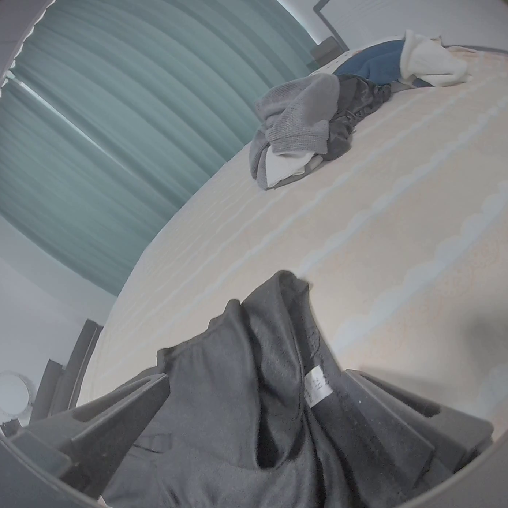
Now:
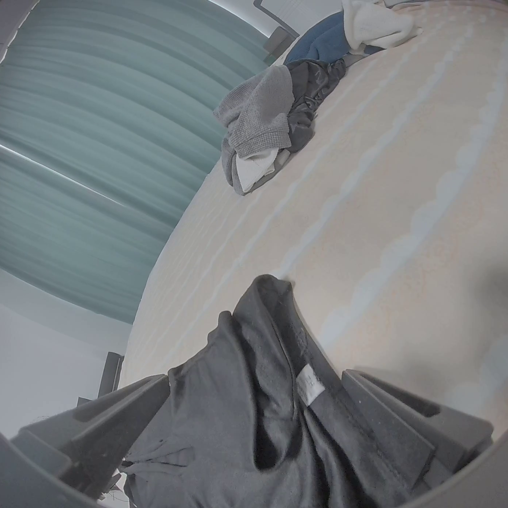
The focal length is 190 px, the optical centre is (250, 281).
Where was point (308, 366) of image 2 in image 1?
[318, 368]
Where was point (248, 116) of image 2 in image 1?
[292, 114]
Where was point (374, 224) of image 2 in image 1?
[401, 246]
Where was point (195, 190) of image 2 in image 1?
[210, 174]
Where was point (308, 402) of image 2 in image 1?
[312, 404]
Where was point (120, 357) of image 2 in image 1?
[99, 326]
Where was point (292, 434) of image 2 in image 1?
[295, 435]
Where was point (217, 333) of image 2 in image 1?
[221, 321]
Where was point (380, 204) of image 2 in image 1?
[409, 229]
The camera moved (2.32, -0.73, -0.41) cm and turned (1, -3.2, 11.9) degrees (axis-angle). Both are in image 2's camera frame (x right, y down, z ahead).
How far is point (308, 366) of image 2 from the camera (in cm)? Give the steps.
Match in image 1: (318, 368)
Lens distortion: too large to triangulate
Estimated depth ≈ 11.3 cm
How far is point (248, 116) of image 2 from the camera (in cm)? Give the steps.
Match in image 1: (292, 114)
Lens distortion: too large to triangulate
Estimated depth ≈ 21.6 cm
